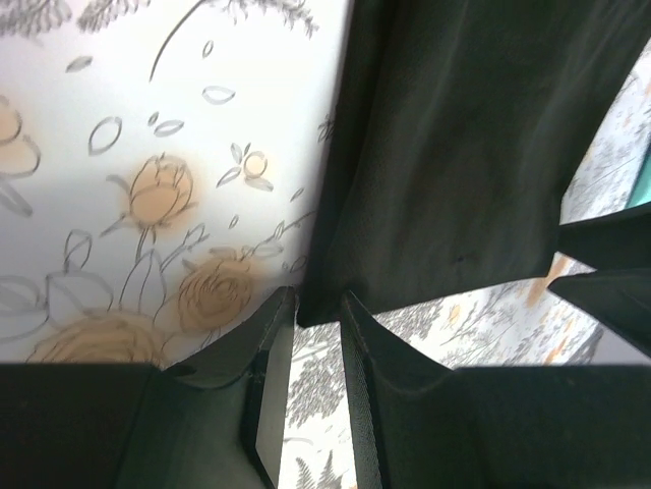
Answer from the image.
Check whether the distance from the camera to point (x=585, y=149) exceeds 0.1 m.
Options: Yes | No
Yes
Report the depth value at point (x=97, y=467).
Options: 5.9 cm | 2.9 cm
2.9 cm
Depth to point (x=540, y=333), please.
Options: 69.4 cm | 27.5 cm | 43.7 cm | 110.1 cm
43.7 cm
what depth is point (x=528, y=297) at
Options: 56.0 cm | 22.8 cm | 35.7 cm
35.7 cm
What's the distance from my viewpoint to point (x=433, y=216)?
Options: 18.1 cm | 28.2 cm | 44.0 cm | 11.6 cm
18.1 cm
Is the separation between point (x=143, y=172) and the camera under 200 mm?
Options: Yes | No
Yes
